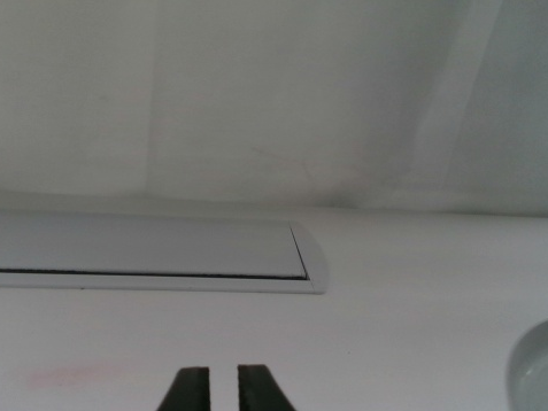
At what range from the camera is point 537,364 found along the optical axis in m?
0.389

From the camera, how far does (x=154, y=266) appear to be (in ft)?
1.423

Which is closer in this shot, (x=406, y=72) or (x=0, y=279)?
(x=0, y=279)

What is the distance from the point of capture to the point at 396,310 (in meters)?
0.427

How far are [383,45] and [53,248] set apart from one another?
0.352m

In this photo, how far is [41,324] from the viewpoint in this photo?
0.356 meters

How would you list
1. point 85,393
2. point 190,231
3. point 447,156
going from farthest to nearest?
point 447,156 → point 190,231 → point 85,393

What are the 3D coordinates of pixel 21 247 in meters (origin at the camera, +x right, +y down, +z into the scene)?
(-0.215, 0.036, 0.434)

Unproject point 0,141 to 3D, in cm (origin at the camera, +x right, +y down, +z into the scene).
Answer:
(-27.0, -6.3, 50.3)

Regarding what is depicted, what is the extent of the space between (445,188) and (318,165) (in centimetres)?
15.4

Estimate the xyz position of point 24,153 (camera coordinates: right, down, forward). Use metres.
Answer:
(-0.250, -0.053, 0.512)

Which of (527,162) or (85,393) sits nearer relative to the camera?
(85,393)

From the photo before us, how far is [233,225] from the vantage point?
51.5 cm

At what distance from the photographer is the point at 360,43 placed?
0.497m

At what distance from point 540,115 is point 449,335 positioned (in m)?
0.301

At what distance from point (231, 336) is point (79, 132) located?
268mm

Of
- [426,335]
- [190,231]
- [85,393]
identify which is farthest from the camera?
[190,231]

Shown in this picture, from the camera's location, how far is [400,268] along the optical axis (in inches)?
19.18

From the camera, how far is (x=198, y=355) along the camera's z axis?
1.155 ft

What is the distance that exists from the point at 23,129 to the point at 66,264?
16.4 centimetres

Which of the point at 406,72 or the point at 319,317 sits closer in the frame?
the point at 319,317

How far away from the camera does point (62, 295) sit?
0.385 metres

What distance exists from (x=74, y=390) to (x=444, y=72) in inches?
17.07
